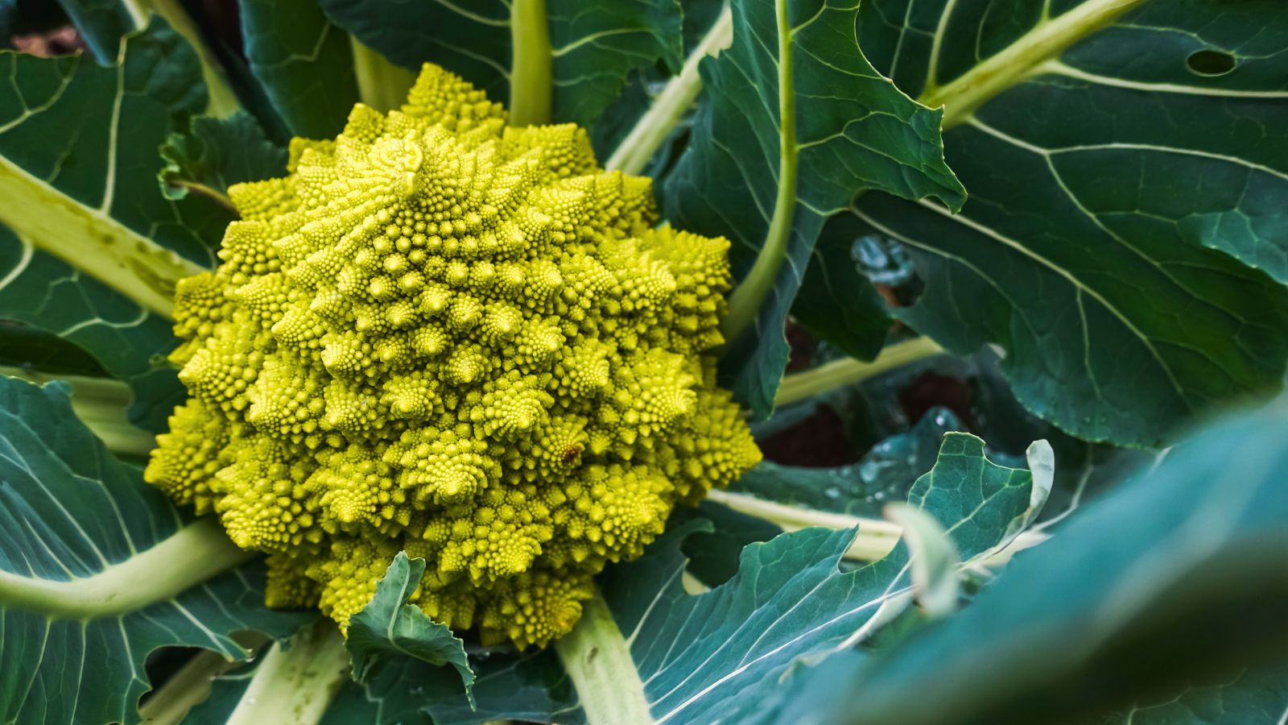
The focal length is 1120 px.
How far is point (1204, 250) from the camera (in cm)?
28.2
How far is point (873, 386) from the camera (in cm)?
43.8
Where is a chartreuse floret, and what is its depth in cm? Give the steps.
Pixel: (451, 366)
Endpoints: (183, 381), (719, 339)
Apparent span = √((719 − 183)² + (381 − 339)²) = 538 px
Actual span ≈ 13.4 cm
Distance = focal length × actual span ÷ apparent span = 1120 × 13.4 ÷ 538 = 27.9 cm
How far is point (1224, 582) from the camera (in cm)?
14.1
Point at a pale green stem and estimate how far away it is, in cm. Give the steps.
Pixel: (867, 536)
Endpoints: (707, 497), (1047, 538)
Apparent span = √((1047 − 707)² + (538 − 497)²) = 342 px
Actual span ≈ 10.5 cm
Distance = focal length × actual span ÷ apparent span = 1120 × 10.5 ÷ 342 = 34.4 cm
